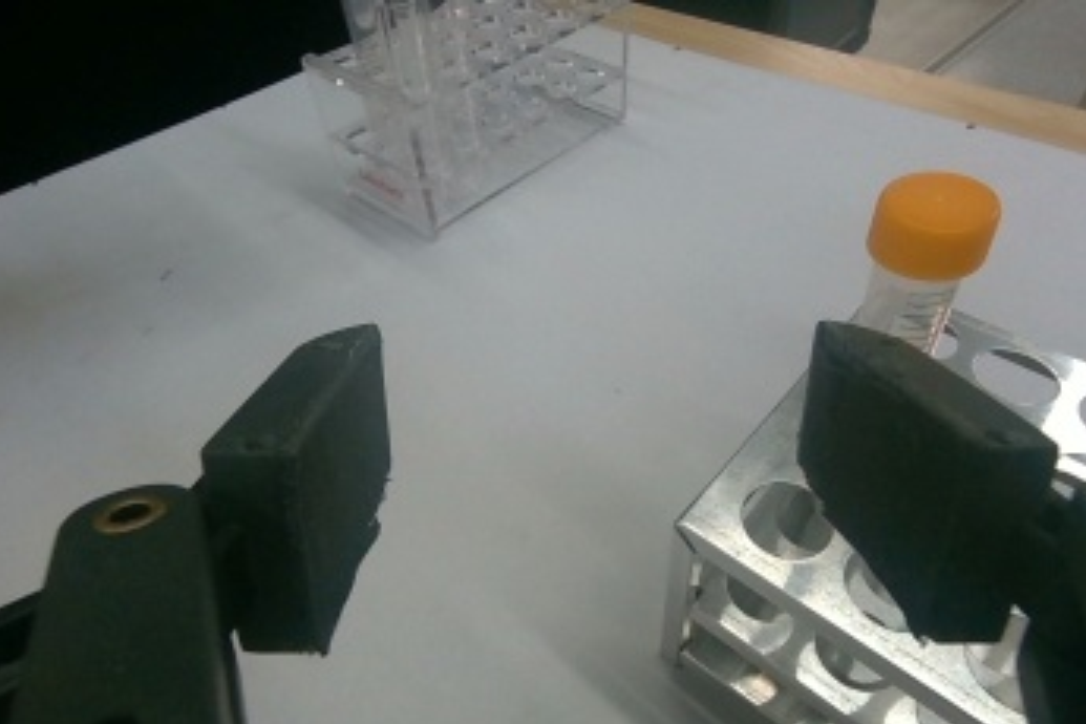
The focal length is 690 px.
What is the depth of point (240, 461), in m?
0.069
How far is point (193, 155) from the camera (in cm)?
41.6
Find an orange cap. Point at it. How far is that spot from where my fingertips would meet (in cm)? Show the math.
Where the fingertips would meet: pixel (600, 430), depth ≈ 11.2 cm
Orange cap: pixel (939, 212), depth ≈ 12.3 cm
Ahead = object depth − fingertip depth = 12.3 − 11.2 = 1.1 cm
Right of the fingertips ≈ 6.3 cm
Down from the fingertips ≈ -3.9 cm
Total distance = √(ahead² + right² + down²) = √(1.1² + 6.3² + (-3.9)²) = 7.5 cm
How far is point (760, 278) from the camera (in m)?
0.308
